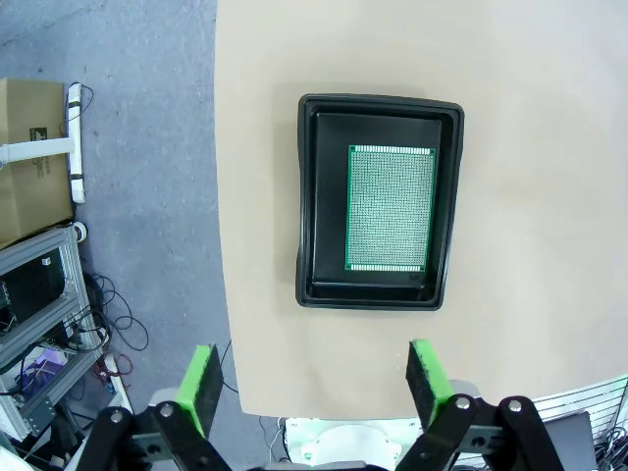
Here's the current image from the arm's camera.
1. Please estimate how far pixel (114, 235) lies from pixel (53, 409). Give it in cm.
74.3 centimetres.
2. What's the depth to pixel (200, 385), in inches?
4.4 inches.
